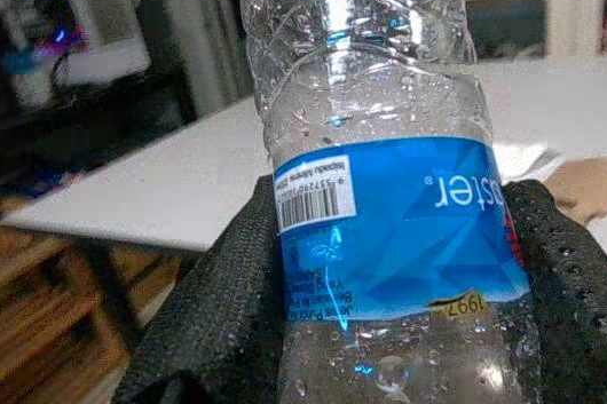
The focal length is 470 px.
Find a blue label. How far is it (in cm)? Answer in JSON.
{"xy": [395, 226], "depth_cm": 6.8}
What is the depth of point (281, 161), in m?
0.08
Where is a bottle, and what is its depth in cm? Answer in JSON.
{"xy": [411, 334], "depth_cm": 6.7}
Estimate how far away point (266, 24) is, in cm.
8.6
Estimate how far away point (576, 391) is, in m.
0.06
